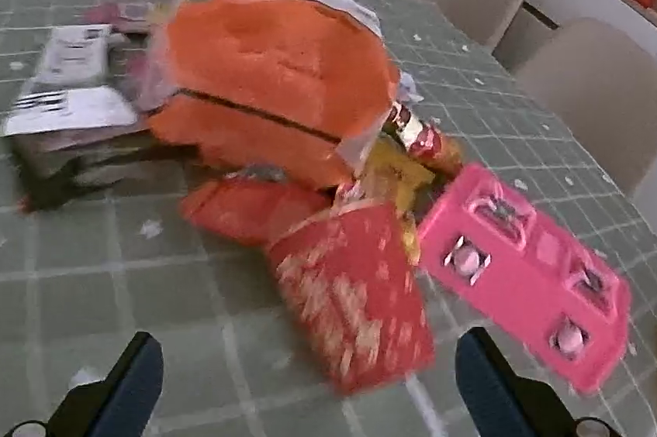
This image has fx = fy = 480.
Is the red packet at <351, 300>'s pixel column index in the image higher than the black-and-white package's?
yes
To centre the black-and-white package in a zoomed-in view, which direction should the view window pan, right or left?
left
